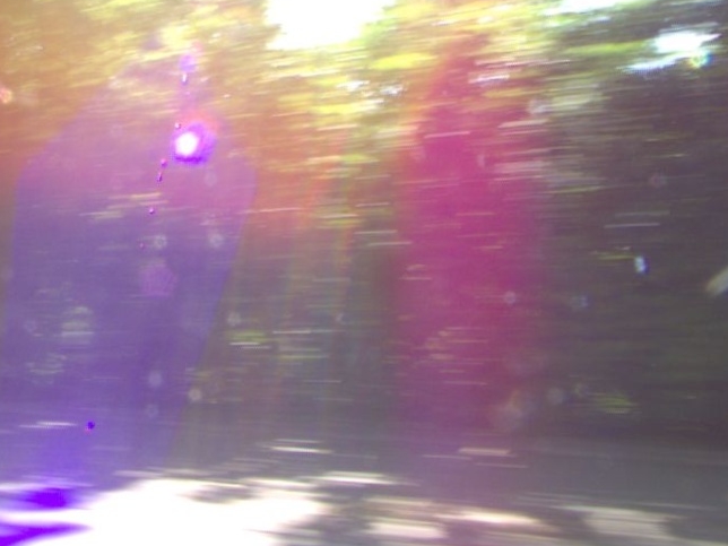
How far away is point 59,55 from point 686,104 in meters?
6.81

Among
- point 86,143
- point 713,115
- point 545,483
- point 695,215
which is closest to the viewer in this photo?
point 545,483

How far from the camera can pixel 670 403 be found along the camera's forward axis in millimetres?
10452

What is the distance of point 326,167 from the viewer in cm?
1135

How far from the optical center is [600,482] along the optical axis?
856 centimetres

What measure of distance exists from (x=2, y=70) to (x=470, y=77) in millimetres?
4724

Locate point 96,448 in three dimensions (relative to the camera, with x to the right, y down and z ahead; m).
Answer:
(-2.35, 1.50, 9.59)

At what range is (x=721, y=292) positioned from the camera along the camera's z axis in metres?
9.45

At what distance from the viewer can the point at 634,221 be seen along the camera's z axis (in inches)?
379

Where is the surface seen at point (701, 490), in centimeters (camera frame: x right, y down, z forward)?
(225, 144, 835)

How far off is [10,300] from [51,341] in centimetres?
68

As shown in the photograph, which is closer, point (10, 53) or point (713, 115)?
point (713, 115)

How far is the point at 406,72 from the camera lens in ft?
41.8

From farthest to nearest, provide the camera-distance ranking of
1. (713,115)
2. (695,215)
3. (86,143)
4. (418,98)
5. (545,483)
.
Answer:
(86,143), (418,98), (713,115), (695,215), (545,483)

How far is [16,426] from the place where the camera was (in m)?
10.7

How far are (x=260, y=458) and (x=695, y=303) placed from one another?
406cm

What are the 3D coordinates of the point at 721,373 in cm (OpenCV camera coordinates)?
(267, 75, 938)

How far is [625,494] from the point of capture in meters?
8.10

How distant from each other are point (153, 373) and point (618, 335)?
182 inches

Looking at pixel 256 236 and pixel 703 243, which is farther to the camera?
pixel 256 236

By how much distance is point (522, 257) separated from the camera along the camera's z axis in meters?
9.91

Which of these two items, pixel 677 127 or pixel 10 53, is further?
pixel 10 53

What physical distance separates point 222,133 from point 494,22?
9.89 ft
